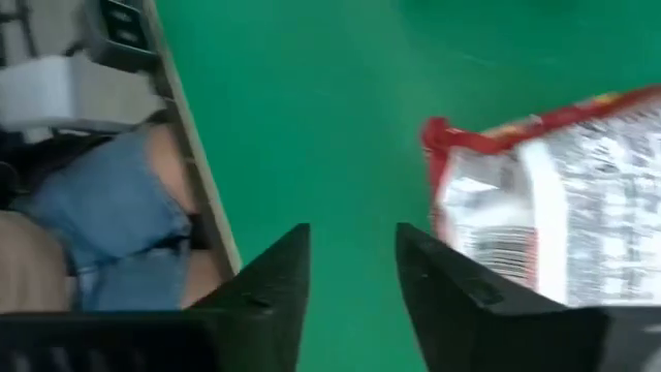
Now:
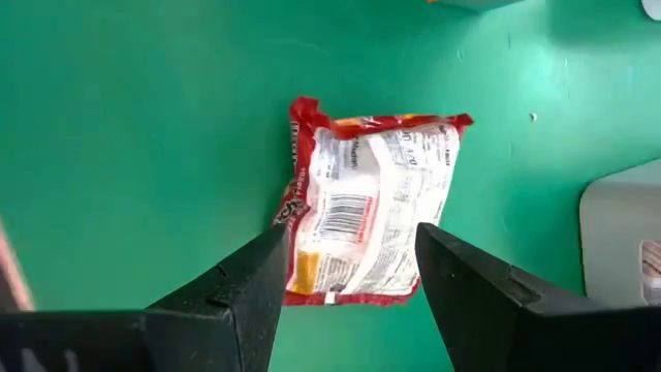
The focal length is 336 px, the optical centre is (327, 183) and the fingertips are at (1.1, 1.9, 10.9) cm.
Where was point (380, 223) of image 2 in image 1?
[553, 263]
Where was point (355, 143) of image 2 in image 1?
[511, 155]
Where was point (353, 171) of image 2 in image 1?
[506, 194]
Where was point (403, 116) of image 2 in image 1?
[593, 101]
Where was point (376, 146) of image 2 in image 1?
[531, 156]
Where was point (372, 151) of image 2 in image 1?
[523, 164]
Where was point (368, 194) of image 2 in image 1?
[525, 224]
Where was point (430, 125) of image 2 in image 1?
[640, 105]
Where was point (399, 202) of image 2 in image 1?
[585, 231]
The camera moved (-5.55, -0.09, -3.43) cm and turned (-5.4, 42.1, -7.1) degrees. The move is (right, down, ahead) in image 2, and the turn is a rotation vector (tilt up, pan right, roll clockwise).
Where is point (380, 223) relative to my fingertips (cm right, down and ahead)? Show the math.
Match in image 1: (553, 263)
Lens distortion: small
With the camera's turn undone = (553, 263) rotated by (5.4, -42.1, 7.1) degrees = (270, 228)
Disparity in x = 270 − 380 = -110 px
Pixels from centre = 270 − 327 = -57 px
Depth = (focal length × move right − pixels from centre × move ahead) / disparity = (336 × (-5.55) − (-57) × (-3.43)) / (-110) = (-1864.8 − 195.51) / (-110) = -2060.31 / (-110) = 18.7 cm
Right of the camera = (x − centre x) × depth / focal length = (380 − 327) × 18.7 / 336 = 2.9 cm
Down from the camera = (y − centre y) × depth / focal length = (223 − 183) × 18.7 / 336 = 2.2 cm
Offset = (right, down, depth) − fingertips = (2.9, 2.2, 18.7) − (1.1, 1.9, 10.9) = (1.8, 0.3, 7.8) cm
If I closed now, would that point be between the fingertips? no
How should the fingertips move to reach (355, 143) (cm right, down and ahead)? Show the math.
Match in image 1: (511, 155)
Lens distortion: small
With the camera's turn undone = (511, 155) rotated by (5.4, -42.1, 7.1) degrees = (252, 132)
Disparity in x = 252 − 355 = -103 px
Pixels from centre = 252 − 327 = -75 px
Depth = (focal length × move right − pixels from centre × move ahead) / disparity = (336 × (-5.55) − (-75) × (-3.43)) / (-103) = (-1864.8 − 257.25) / (-103) = -2122.05 / (-103) = 20.6 cm
Right of the camera = (x − centre x) × depth / focal length = (355 − 327) × 20.6 / 336 = 1.7 cm
Down from the camera = (y − centre y) × depth / focal length = (143 − 183) × 20.6 / 336 = -2.5 cm
Offset = (right, down, depth) − fingertips = (1.7, -2.5, 20.6) − (1.1, 1.9, 10.9) = (0.6, -4.4, 9.7) cm
If I closed now, would that point be between the fingertips? no
